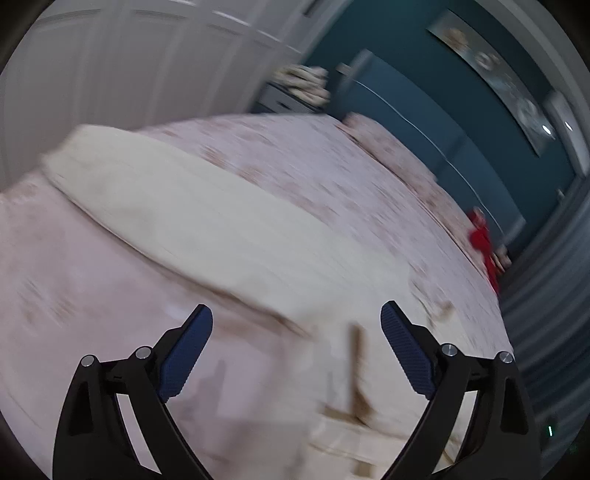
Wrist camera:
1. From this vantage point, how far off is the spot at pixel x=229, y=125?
450 mm
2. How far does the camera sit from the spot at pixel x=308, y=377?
176 mm
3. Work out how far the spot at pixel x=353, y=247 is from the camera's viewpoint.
359 mm
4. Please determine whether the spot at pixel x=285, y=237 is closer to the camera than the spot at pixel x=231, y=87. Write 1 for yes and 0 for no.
1
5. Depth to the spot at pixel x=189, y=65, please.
740 mm
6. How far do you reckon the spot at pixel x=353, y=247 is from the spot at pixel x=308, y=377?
228 mm
